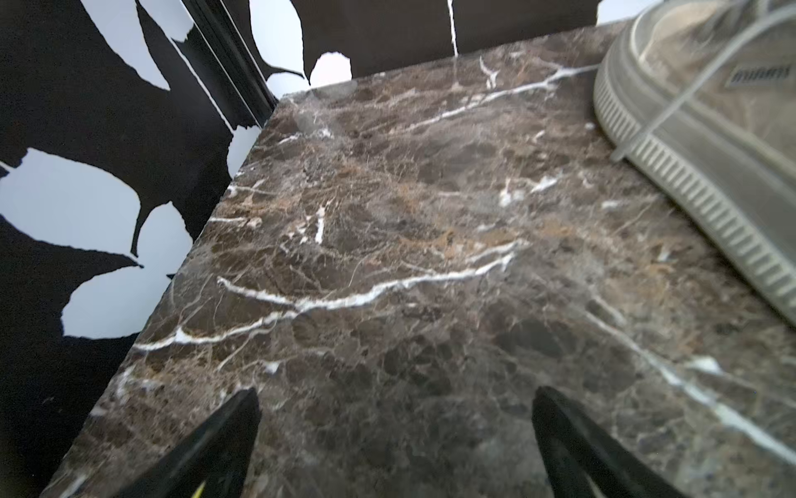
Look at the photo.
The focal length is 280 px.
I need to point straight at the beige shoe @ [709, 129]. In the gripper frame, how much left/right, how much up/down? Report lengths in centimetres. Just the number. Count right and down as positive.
[17.3, -7.0]
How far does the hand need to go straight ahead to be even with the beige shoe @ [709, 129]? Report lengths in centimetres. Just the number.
9.7
